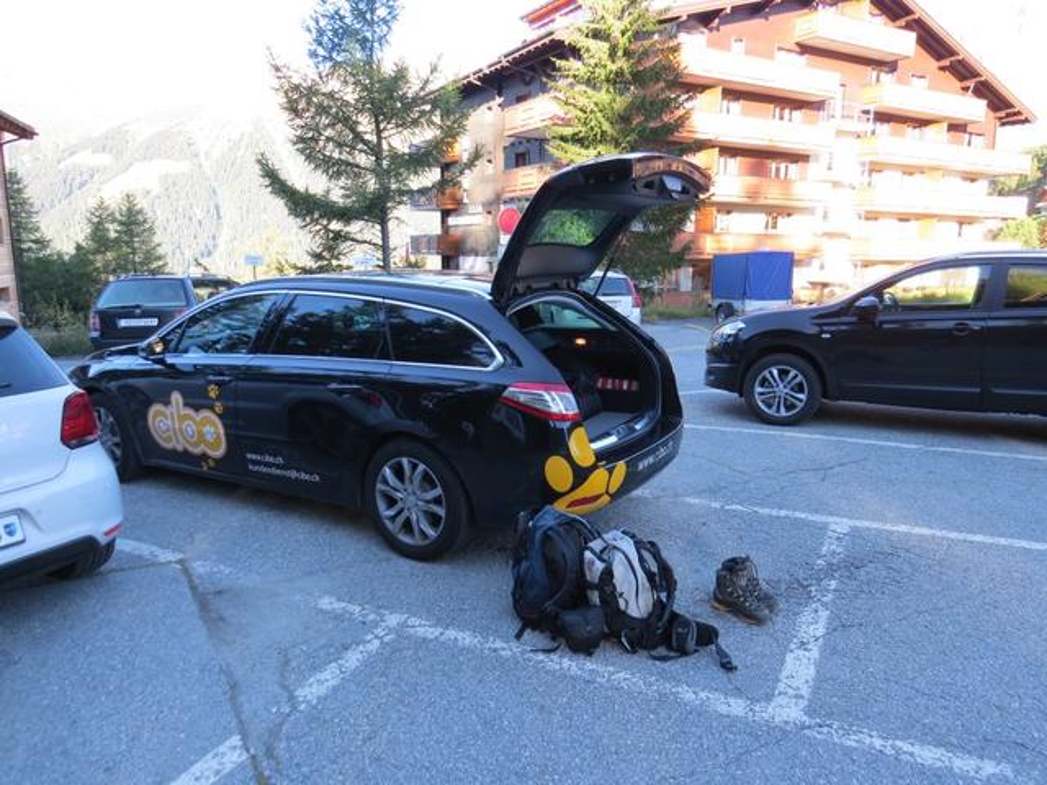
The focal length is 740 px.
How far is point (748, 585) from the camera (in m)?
3.537
